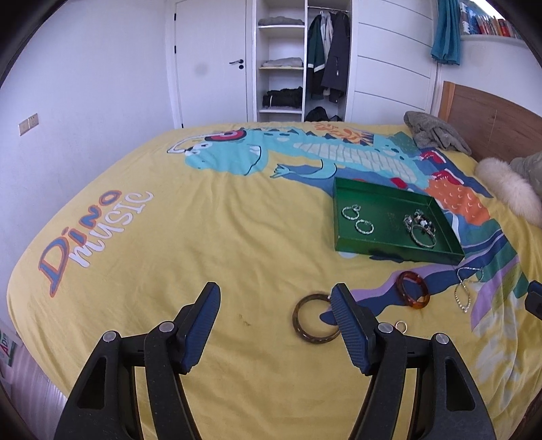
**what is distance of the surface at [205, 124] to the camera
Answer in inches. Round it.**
82 inches

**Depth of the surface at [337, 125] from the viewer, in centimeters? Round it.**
106 centimeters

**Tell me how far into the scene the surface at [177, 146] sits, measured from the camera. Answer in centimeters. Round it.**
80 centimeters

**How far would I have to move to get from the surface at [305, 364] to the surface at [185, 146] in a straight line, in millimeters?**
878 millimeters

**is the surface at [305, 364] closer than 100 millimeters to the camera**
no

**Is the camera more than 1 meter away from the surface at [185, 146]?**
no

